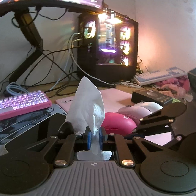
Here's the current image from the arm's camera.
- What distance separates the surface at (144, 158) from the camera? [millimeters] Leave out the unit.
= 64
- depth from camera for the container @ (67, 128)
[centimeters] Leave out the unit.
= 15.3
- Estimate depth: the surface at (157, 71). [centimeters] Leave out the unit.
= 71.1
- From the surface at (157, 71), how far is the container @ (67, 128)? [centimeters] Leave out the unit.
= 76.6
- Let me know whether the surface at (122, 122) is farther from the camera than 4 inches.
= yes
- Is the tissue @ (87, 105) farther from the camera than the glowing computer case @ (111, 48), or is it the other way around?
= glowing computer case
